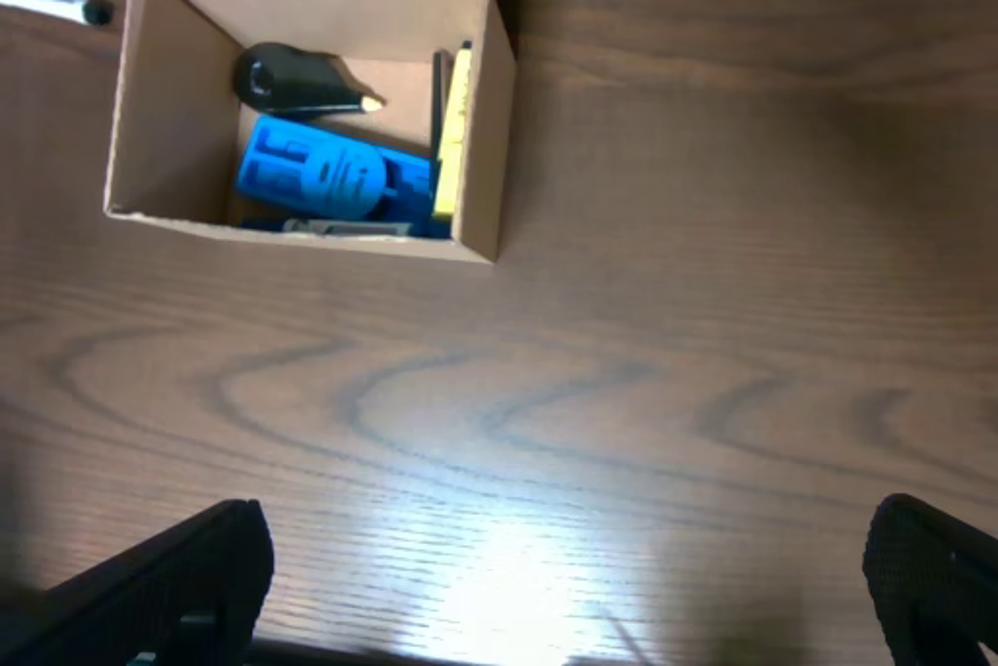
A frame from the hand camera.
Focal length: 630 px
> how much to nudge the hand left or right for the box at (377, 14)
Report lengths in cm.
left by 10.9 cm
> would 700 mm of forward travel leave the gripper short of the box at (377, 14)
no
